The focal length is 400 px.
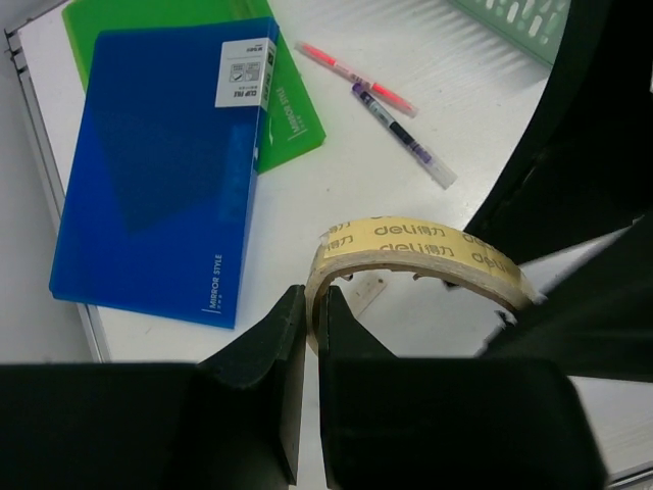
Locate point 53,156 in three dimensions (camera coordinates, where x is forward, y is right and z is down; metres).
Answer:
(0.480, -0.336, -0.114)

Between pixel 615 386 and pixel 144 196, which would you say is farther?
pixel 144 196

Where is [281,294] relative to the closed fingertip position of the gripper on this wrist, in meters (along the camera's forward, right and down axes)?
(0.243, -0.041, 0.027)

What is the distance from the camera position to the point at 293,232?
1.307 feet

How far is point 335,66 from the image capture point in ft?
1.338

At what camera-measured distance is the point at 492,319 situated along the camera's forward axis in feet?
1.154

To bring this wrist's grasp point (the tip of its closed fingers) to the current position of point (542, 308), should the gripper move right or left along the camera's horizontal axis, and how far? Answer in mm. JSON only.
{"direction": "right", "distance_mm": 65}

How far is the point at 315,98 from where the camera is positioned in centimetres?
41.3

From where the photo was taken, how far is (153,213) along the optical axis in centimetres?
42.5

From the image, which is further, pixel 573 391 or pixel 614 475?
pixel 614 475

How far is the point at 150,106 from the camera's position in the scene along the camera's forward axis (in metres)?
0.439

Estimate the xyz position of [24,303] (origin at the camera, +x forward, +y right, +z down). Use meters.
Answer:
(0.461, -0.356, 0.062)

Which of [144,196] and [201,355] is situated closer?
[201,355]

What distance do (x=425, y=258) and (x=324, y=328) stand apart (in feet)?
0.117

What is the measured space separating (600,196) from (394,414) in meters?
0.145

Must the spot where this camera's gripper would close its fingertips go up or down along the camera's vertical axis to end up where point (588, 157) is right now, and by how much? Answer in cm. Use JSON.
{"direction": "up", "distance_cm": 4.6}

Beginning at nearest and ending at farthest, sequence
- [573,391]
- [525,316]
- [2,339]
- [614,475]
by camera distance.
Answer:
[573,391] < [525,316] < [614,475] < [2,339]

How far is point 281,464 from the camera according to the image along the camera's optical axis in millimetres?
82

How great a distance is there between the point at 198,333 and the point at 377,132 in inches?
10.65

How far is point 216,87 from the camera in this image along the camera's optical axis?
0.411 meters

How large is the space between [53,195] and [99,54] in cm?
17.8

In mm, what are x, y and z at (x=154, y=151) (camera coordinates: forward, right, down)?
(432, -190, -108)

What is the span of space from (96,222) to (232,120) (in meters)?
0.194

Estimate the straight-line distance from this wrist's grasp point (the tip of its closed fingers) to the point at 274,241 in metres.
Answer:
0.257

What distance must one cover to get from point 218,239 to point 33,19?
414 mm

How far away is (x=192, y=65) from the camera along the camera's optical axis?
1.396 feet

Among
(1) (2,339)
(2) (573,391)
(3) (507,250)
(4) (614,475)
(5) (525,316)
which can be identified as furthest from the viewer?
(1) (2,339)
